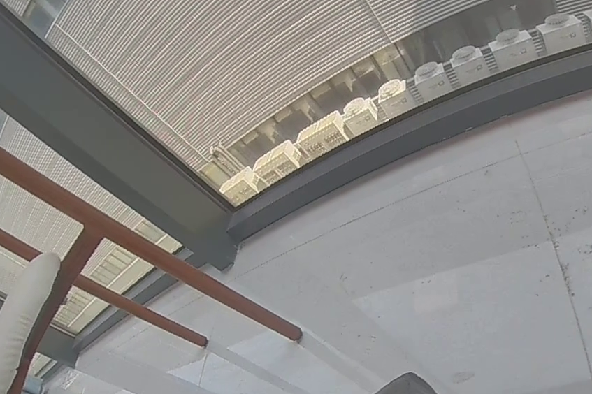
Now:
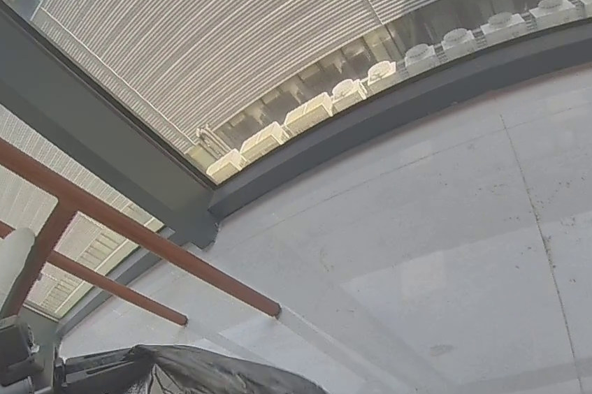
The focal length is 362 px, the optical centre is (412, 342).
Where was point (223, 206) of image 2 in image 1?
[241, 228]
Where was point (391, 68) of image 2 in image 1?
[401, 86]
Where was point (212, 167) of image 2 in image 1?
[226, 184]
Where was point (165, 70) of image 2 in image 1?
[185, 94]
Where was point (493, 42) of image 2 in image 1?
[505, 65]
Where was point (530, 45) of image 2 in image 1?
[543, 69]
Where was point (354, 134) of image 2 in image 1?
[372, 159]
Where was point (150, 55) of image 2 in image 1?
[170, 79]
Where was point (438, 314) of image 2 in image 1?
[460, 341]
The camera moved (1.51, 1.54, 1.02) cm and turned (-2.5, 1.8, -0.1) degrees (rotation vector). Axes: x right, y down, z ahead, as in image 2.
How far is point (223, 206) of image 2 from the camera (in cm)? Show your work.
Match in image 1: (241, 228)
Lens distortion: too large to triangulate
Depth ≈ 85.8 cm
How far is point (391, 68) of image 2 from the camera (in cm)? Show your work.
Match in image 1: (401, 86)
Lens distortion: too large to triangulate
Depth ≈ 65.1 cm
